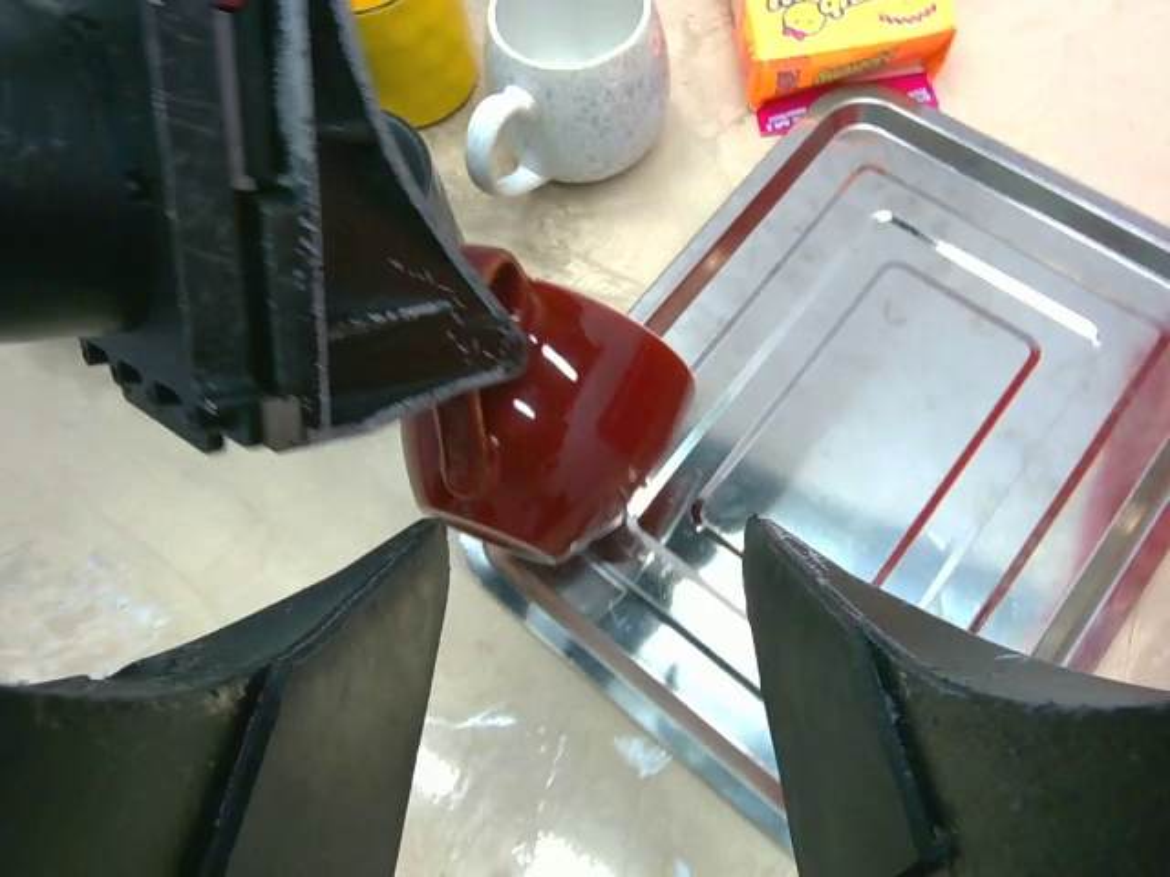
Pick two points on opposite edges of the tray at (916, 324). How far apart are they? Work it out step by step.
Actual size: about 26.5 cm
Edges: (664, 273), (1102, 649)
Size in the image = sqrt((1102 - 664)^2 + (649 - 273)^2) = 577 px
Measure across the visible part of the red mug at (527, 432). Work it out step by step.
Actual size: about 8.8 cm
Edges: (481, 536), (588, 298)
Size in the image = sqrt((588 - 481)^2 + (536 - 298)^2) = 261 px
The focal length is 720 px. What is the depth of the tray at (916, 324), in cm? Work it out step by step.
Distance from the camera = focal length * actual size / size in the image = 720 * 26.5 / 577 = 33.1 cm
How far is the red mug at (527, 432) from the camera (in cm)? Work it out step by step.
Distance from the camera = focal length * actual size / size in the image = 720 * 8.8 / 261 = 24.3 cm
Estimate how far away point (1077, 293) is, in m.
0.357
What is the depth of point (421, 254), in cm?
16.9
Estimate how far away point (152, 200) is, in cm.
11.8
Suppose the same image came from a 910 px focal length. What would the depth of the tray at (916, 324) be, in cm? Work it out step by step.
Distance from the camera = focal length * actual size / size in the image = 910 * 26.5 / 577 = 41.8 cm
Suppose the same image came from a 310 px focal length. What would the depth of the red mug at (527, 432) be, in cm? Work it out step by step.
Distance from the camera = focal length * actual size / size in the image = 310 * 8.8 / 261 = 10.5 cm
